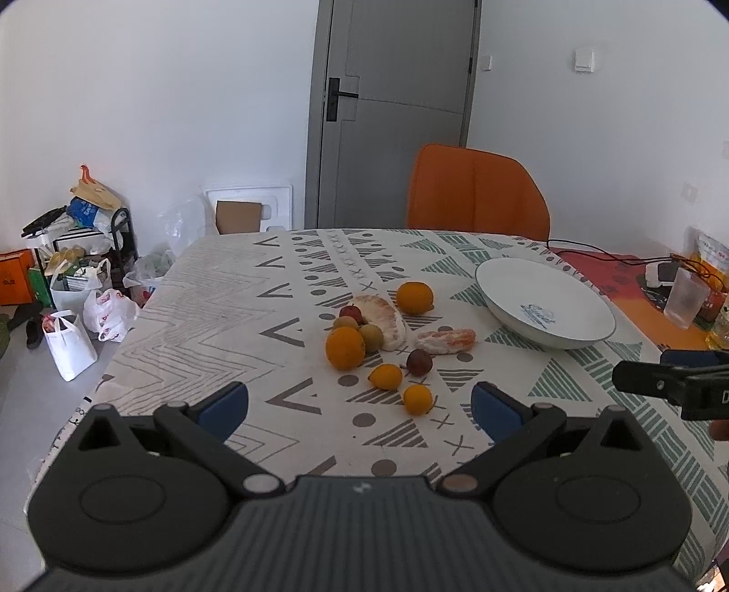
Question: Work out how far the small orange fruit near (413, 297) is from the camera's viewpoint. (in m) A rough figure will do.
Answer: 0.38 m.

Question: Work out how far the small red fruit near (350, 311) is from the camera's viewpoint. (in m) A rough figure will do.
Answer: 0.36 m.

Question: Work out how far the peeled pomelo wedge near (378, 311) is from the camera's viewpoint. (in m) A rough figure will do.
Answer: 0.37 m.

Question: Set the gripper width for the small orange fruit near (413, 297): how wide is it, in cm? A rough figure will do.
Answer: 4 cm.

